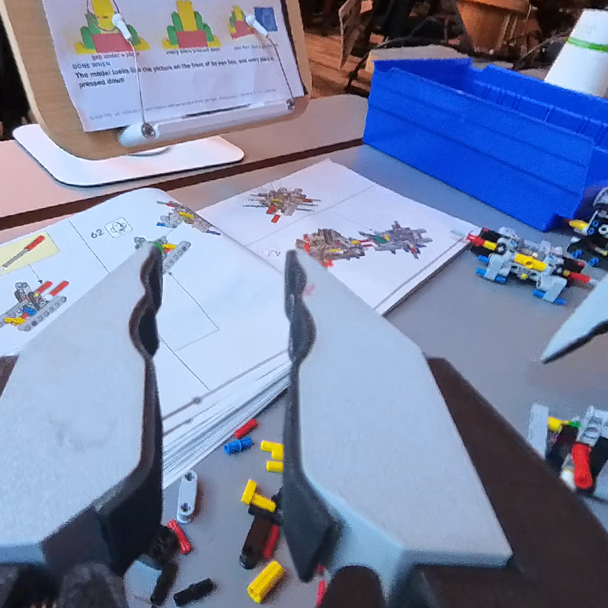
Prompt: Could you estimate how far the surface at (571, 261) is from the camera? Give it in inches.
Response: That's 19.1 in.

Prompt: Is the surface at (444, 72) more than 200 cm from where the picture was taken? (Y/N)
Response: N

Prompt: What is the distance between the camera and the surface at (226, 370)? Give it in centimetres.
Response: Around 29.8 cm.

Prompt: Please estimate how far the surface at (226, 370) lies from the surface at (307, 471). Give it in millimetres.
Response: Just about 230 mm.

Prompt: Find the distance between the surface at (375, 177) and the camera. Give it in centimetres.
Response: 62.2 cm.

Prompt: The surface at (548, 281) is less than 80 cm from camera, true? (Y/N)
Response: Y

